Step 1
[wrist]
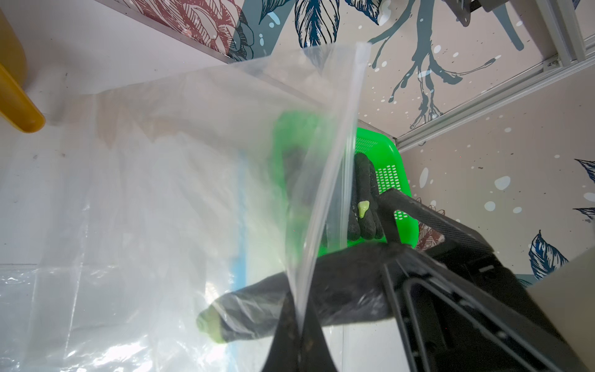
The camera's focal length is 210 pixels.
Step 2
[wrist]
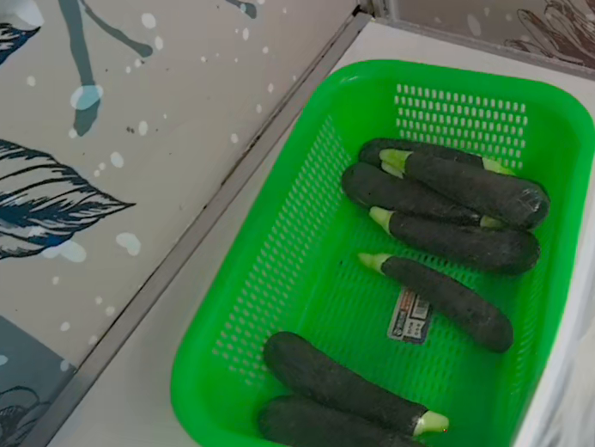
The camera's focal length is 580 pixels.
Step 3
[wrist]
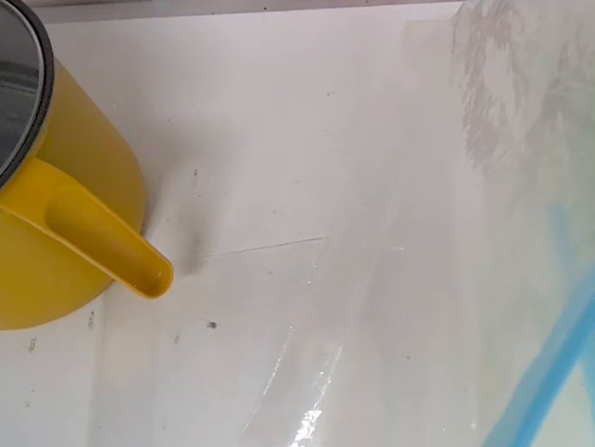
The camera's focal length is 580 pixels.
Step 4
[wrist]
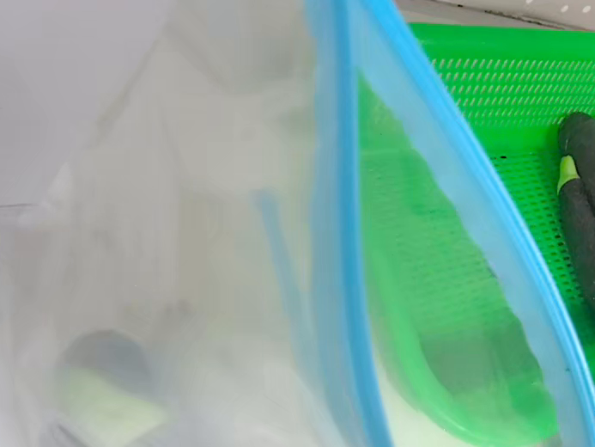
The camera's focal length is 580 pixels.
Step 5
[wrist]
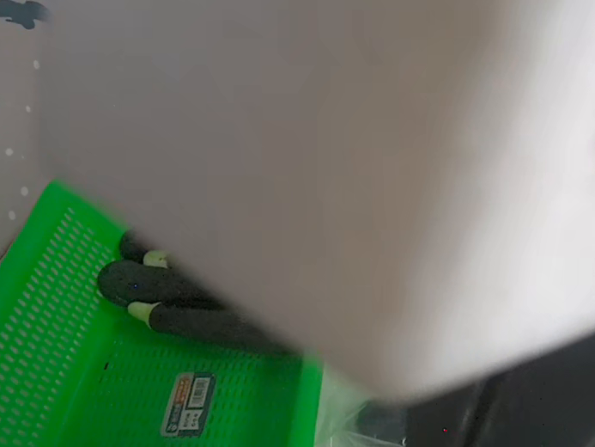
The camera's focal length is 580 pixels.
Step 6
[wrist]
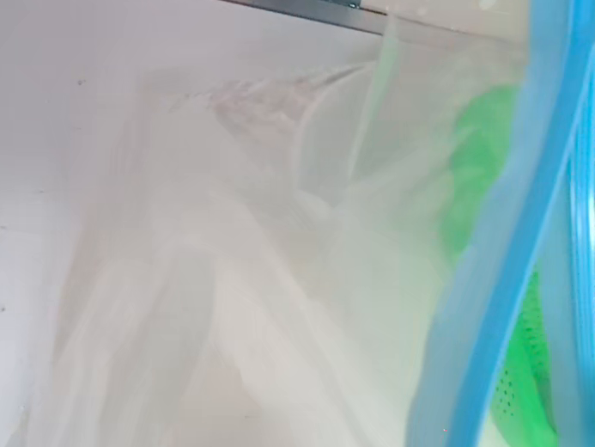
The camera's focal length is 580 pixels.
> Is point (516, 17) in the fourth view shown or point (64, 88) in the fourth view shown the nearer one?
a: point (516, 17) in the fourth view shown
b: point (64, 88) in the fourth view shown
b: point (64, 88) in the fourth view shown
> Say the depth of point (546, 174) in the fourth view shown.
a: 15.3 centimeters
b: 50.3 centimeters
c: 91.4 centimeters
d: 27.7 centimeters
b: 50.3 centimeters
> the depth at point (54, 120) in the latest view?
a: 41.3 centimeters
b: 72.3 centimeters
a: 41.3 centimeters
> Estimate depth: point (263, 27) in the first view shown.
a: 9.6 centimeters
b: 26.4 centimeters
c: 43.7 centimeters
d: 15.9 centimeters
c: 43.7 centimeters
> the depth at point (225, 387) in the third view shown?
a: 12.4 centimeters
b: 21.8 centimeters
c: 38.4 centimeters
c: 38.4 centimeters
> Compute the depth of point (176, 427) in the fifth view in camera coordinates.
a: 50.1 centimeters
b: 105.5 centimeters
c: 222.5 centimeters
a: 50.1 centimeters
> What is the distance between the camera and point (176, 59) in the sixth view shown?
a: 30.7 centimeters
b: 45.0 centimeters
b: 45.0 centimeters
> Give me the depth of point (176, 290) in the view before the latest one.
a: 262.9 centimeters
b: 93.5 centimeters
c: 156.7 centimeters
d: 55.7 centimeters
d: 55.7 centimeters
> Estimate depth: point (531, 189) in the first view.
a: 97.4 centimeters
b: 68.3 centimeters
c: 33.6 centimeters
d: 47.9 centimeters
d: 47.9 centimeters
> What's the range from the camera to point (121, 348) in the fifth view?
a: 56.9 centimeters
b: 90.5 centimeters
a: 56.9 centimeters
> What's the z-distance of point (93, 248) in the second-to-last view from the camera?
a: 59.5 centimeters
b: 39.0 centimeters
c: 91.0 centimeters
a: 59.5 centimeters
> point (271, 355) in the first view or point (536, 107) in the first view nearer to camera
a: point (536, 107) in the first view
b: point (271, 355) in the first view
b: point (271, 355) in the first view
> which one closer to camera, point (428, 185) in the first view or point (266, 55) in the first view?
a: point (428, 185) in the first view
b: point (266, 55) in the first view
b: point (266, 55) in the first view
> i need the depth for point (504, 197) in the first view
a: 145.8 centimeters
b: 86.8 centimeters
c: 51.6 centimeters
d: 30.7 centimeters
c: 51.6 centimeters
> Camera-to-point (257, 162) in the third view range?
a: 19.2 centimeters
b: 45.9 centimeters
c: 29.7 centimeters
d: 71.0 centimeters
b: 45.9 centimeters
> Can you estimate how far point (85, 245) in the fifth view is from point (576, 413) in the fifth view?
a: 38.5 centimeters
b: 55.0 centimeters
b: 55.0 centimeters
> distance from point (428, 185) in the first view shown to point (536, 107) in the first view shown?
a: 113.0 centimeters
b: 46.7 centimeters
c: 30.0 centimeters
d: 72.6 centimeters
c: 30.0 centimeters
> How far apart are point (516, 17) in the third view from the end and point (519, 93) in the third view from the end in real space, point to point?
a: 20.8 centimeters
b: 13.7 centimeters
a: 20.8 centimeters
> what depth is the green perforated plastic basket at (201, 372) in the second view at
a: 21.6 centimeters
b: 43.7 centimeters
b: 43.7 centimeters
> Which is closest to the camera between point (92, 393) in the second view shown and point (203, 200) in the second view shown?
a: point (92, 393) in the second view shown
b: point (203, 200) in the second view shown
a: point (92, 393) in the second view shown
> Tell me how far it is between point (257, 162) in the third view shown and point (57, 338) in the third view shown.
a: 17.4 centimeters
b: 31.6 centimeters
a: 17.4 centimeters
